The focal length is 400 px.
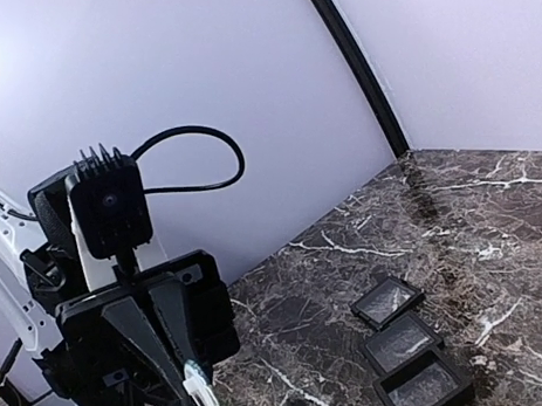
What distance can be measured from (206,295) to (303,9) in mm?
720

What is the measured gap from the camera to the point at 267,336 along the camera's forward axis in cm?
52.7

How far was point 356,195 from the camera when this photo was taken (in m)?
0.799

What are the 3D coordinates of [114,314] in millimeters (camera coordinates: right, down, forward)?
(-80, 57, 189)

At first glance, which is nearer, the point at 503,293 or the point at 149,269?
the point at 149,269

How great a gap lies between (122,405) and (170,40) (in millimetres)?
630

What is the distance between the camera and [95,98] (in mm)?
653

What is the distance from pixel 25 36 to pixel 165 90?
0.292 meters

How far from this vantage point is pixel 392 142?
2.851ft

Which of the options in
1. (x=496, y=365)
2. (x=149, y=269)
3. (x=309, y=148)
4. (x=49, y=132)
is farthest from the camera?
(x=309, y=148)

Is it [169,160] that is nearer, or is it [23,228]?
[23,228]

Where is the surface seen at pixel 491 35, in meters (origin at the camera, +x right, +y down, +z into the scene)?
(0.339, -0.254, 0.514)

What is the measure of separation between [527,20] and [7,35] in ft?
2.791

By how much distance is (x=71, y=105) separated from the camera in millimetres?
640

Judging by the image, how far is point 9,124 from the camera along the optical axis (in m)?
0.602

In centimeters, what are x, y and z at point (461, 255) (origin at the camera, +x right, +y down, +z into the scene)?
(23.7, 6.3, 45.6)

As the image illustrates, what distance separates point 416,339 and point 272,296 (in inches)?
11.29

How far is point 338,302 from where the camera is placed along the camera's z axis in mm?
514

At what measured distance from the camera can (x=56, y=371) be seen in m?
0.444

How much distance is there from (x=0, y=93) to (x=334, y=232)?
65.9 centimetres

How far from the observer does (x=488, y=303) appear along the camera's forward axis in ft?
1.190

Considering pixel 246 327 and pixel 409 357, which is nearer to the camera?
pixel 409 357

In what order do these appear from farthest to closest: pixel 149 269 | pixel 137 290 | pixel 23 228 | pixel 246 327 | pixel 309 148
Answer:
1. pixel 309 148
2. pixel 246 327
3. pixel 23 228
4. pixel 149 269
5. pixel 137 290
